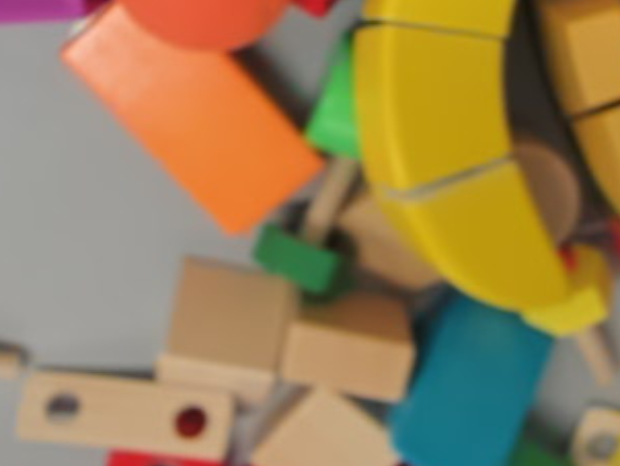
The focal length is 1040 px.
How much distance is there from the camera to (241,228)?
38.0cm

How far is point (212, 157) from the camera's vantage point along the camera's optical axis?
370 millimetres

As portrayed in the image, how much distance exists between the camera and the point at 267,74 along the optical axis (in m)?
0.38

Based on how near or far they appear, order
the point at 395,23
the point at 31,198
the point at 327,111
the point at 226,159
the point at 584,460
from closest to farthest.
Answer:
1. the point at 395,23
2. the point at 327,111
3. the point at 226,159
4. the point at 31,198
5. the point at 584,460

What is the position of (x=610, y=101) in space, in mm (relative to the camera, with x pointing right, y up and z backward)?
(100, 44, -340)

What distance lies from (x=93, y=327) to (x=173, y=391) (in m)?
0.04

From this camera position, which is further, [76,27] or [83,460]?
[83,460]

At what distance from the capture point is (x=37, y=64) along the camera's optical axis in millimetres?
378

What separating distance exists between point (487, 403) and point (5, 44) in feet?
0.71

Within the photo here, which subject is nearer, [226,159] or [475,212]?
[475,212]

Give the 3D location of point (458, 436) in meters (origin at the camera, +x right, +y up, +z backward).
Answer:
(0.054, -0.073, -0.379)

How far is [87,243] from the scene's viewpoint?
40.3 cm

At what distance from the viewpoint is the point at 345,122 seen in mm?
348

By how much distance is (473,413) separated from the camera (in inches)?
15.05

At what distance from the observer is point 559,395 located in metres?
0.42

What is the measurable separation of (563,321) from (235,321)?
122 mm

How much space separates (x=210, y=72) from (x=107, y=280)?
0.325ft

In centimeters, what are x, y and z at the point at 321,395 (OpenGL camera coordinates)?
(0.4, -6.1, -40.2)

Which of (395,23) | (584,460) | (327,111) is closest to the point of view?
(395,23)

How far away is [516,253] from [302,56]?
110 mm

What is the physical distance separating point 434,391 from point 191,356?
9.0 cm

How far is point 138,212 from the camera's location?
399 millimetres

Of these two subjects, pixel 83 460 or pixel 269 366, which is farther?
pixel 83 460
